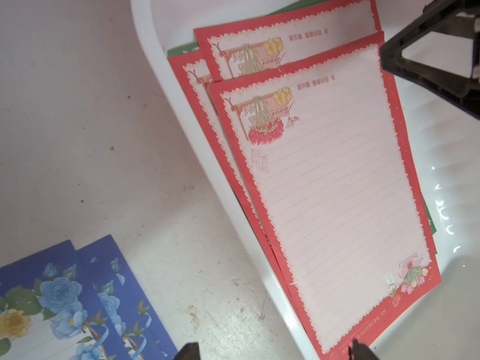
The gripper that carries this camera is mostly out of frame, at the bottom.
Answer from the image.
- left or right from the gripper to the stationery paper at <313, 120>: right
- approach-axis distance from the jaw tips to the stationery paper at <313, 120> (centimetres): 16.7
